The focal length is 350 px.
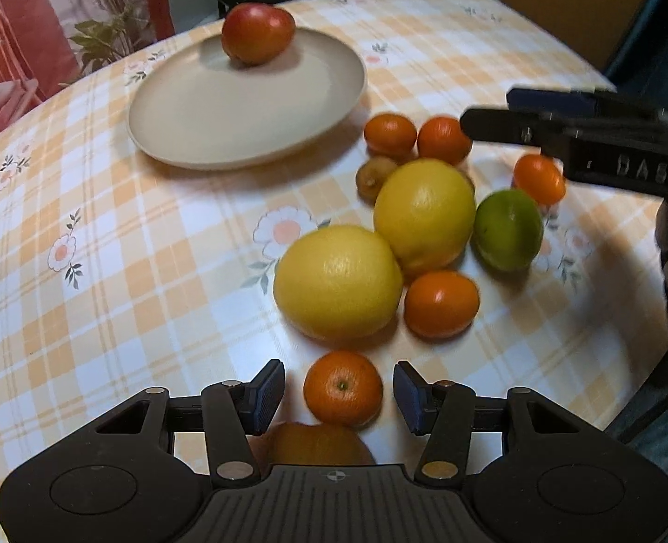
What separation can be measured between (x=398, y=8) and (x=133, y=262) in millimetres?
431

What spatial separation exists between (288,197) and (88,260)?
15.1 cm

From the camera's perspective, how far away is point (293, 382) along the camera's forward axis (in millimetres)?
179

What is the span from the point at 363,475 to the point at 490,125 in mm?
150

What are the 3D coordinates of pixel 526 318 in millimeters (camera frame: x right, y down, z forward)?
(122, 29, 196)

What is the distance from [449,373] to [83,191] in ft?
0.990

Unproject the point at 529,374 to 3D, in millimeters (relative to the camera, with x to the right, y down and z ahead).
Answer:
(119, 61, 181)

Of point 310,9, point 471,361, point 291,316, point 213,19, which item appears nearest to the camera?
point 291,316

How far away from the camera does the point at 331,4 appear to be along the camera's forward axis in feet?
1.163

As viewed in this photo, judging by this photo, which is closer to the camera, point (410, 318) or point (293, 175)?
point (410, 318)

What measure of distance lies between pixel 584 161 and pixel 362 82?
0.190 m

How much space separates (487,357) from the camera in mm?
186

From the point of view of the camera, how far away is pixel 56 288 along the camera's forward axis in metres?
0.194

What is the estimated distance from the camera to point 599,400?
0.567ft

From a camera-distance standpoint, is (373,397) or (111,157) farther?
(111,157)

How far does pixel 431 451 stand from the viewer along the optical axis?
0.066 metres

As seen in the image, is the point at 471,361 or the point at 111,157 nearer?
the point at 471,361

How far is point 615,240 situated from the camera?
22.3cm

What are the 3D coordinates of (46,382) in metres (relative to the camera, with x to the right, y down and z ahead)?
(-0.196, 0.073, 0.167)

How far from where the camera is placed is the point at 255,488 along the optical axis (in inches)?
2.16

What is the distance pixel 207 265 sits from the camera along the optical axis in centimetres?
20.5

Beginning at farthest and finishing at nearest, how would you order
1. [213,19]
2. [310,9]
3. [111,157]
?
[213,19]
[310,9]
[111,157]

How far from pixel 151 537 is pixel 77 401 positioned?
0.188m
